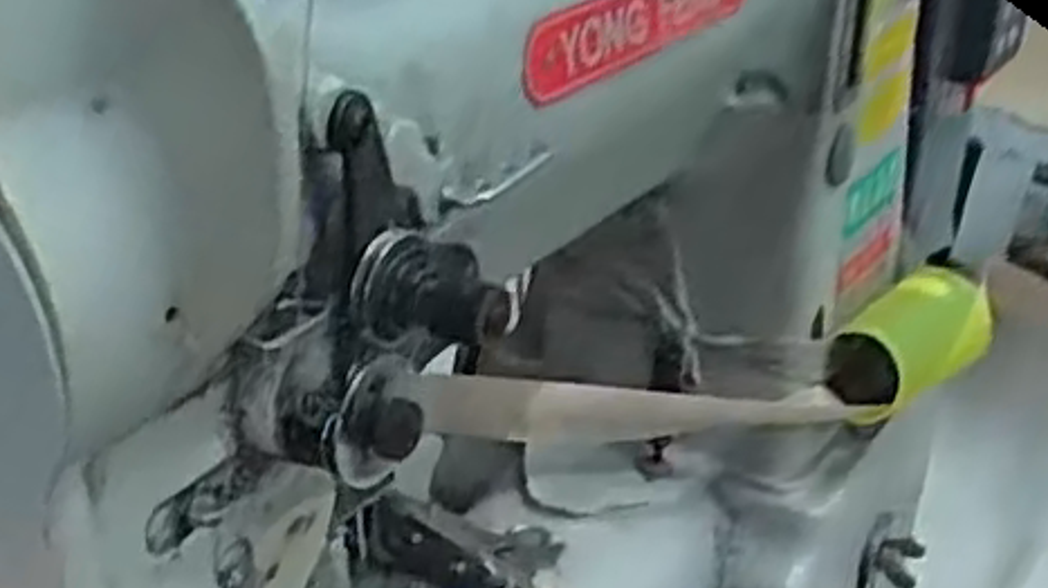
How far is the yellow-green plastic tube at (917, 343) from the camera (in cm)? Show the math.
Endpoints: (855, 420), (992, 334)
Physical size ≈ 6.2 cm
Size in pixels = √((992 - 855)² + (420 - 334)²) = 162 px
Focal length ≈ 1360 px
Depth = focal length · physical size / size in pixels = 1360 · 6.2 / 162 = 52.0 cm
